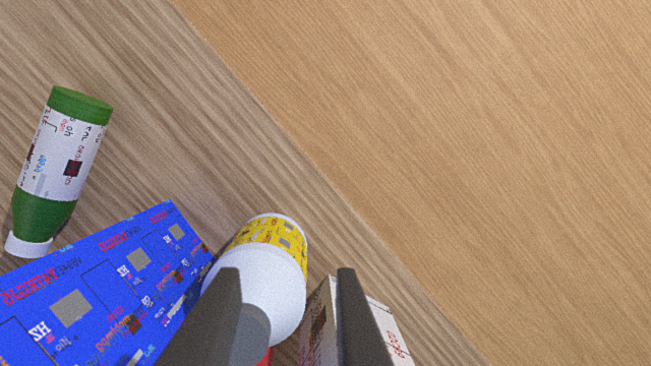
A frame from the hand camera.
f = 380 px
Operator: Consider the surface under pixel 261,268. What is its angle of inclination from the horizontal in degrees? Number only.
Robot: 58
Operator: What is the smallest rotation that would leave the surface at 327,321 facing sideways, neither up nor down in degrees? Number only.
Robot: 0
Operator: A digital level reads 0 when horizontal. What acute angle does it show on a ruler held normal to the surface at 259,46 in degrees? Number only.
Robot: 90
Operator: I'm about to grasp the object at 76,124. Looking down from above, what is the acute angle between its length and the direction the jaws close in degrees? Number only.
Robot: 66
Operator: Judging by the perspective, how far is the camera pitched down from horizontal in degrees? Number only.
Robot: 82
